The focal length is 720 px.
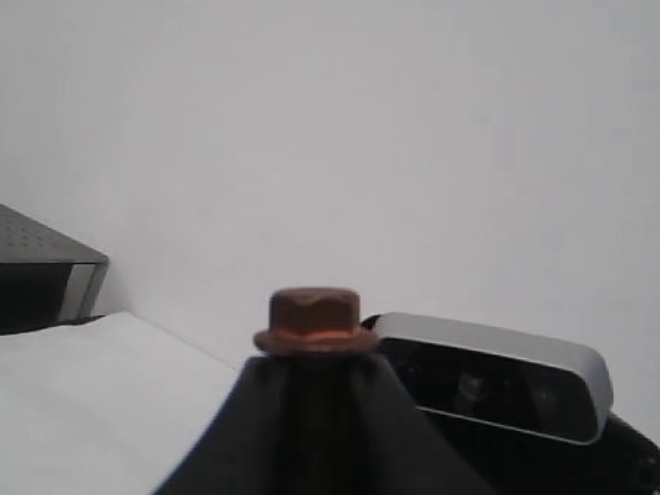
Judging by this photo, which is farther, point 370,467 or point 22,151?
point 22,151

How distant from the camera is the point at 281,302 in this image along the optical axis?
4.40 inches

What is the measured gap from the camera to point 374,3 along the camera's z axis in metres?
0.776

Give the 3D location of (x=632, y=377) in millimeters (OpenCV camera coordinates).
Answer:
(286, 122, 705)

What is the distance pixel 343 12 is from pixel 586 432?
0.652 metres

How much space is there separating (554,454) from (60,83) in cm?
84.3

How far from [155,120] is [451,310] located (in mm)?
420

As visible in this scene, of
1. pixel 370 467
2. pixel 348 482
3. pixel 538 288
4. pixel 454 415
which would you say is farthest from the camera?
pixel 538 288

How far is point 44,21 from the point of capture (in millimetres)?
920

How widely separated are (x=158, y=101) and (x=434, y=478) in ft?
2.761

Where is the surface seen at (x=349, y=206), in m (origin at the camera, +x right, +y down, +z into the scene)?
(0.022, -0.045, 0.792)

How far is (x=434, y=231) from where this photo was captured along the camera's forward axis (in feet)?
2.503

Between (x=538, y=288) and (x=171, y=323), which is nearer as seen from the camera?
(x=538, y=288)

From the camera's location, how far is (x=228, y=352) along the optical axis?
844 millimetres

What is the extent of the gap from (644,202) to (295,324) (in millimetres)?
665

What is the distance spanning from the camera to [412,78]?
2.511 feet

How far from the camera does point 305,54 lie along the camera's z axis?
80.3 centimetres

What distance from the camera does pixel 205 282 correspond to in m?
0.853

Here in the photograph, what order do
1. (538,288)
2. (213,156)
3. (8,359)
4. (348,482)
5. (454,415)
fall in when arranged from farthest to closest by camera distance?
1. (213,156)
2. (538,288)
3. (8,359)
4. (454,415)
5. (348,482)

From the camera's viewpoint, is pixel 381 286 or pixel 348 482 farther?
pixel 381 286

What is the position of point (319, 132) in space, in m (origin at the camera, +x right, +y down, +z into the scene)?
(-0.012, -0.129, 0.801)

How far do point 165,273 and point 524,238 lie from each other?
1.378 ft

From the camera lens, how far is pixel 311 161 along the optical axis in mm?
805
